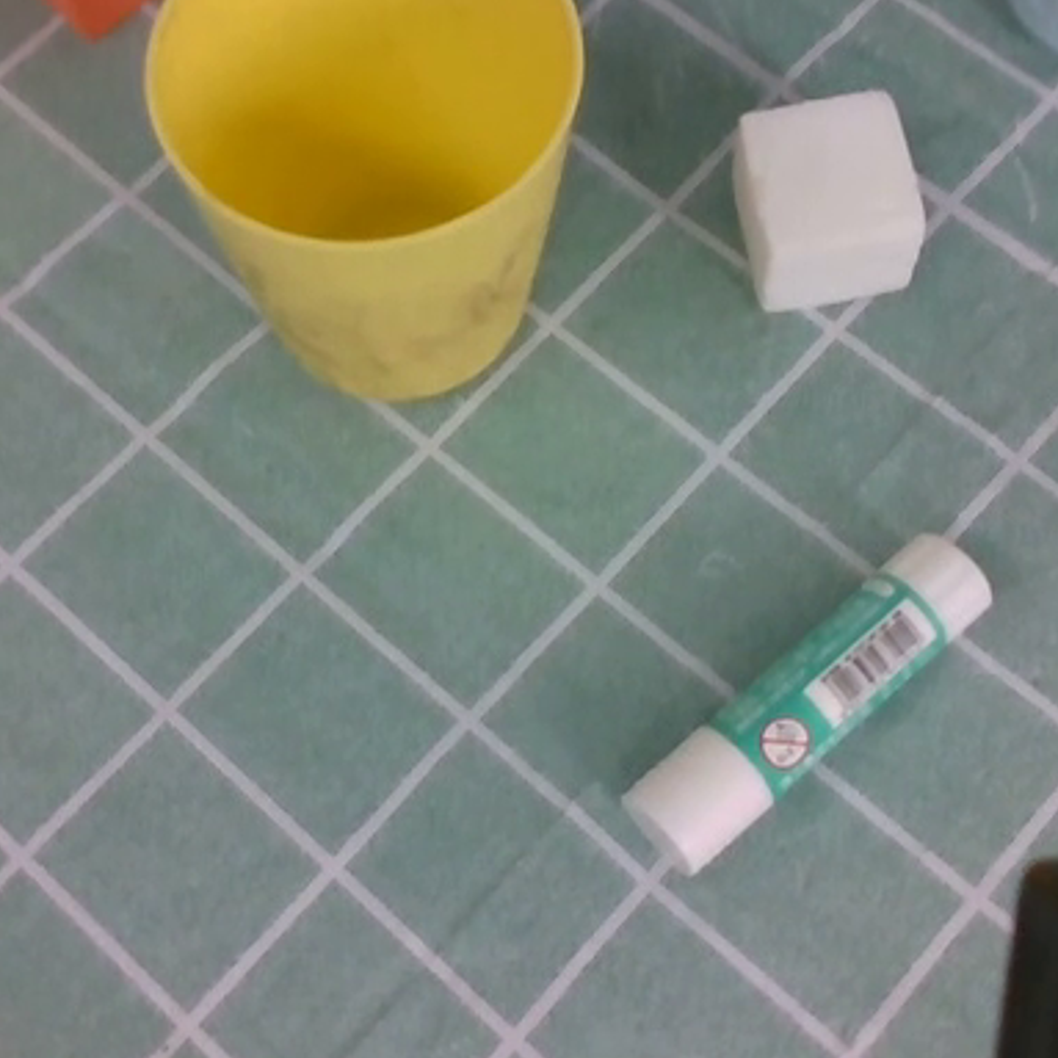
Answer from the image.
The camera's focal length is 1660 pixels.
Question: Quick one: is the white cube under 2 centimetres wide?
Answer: nope

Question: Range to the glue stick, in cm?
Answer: 31.6

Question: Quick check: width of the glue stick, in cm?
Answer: 1.8

